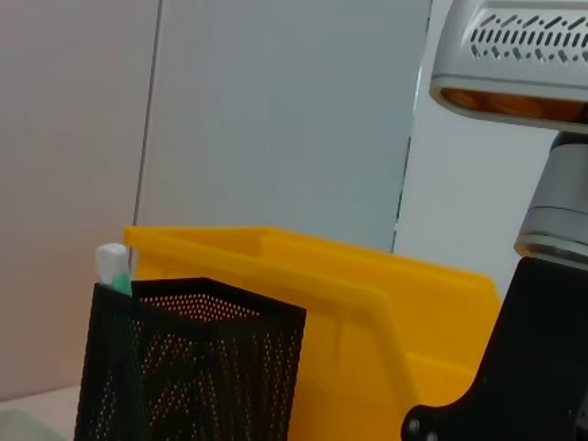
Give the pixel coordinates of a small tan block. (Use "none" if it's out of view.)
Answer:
none
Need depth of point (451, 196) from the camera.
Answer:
0.910 m.
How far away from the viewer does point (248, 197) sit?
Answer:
0.697 m.
